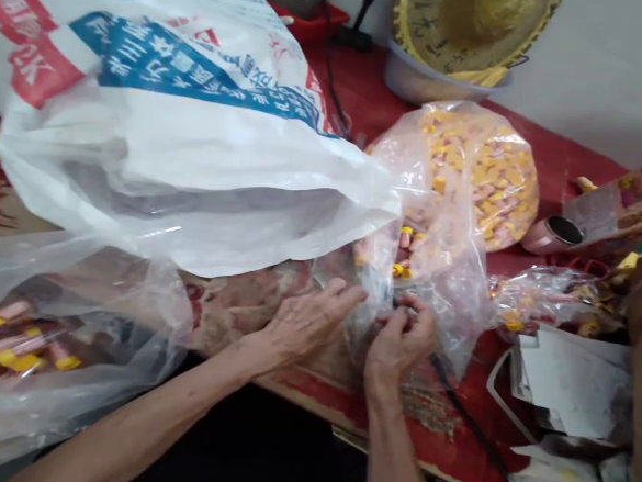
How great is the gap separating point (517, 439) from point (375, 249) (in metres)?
0.369

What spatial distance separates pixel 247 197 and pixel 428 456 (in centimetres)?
50.7

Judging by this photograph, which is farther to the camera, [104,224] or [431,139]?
[431,139]

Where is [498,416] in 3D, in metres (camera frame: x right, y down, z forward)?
(0.231, 0.304, 0.454)

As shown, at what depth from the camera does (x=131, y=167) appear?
0.349m

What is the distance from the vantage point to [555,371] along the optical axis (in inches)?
17.93

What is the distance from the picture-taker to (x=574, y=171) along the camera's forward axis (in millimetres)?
945

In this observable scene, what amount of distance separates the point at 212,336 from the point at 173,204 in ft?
0.795

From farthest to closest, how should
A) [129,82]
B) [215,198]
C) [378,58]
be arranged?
[378,58], [215,198], [129,82]

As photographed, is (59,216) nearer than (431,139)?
Yes

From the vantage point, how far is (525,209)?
641mm

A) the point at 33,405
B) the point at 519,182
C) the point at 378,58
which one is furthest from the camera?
the point at 378,58

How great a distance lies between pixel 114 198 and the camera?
1.386 ft

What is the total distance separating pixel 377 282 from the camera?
1.611ft

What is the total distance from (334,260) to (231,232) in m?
0.160

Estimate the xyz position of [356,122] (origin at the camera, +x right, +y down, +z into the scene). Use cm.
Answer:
(7.6, -34.5, 74.8)

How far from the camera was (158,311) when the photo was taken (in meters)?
0.379

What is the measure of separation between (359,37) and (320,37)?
27.8 centimetres

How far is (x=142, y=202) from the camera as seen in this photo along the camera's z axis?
1.459 ft

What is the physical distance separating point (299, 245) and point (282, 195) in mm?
129

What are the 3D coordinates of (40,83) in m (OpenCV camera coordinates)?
(-0.272, -0.202, 0.324)

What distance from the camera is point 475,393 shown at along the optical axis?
46.5cm

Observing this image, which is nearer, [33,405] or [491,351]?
[33,405]
